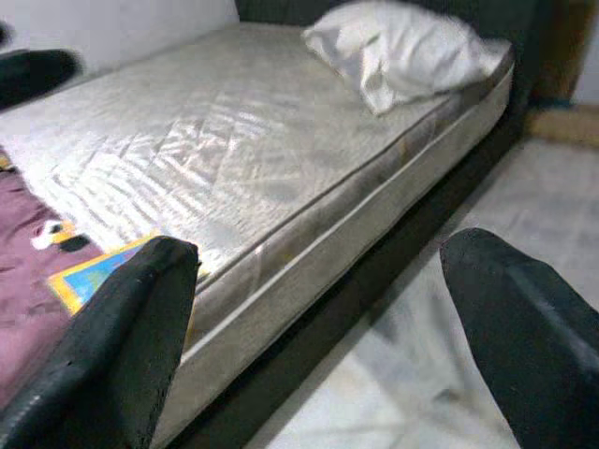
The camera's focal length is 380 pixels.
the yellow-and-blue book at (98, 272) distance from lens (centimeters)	58.7
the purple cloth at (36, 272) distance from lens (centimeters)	61.4
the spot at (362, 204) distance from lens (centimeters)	73.9
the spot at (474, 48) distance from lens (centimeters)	87.3
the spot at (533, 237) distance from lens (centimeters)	99.7
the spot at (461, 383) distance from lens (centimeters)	76.7
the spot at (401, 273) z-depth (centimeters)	99.0
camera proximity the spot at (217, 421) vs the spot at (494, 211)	spot at (217, 421)
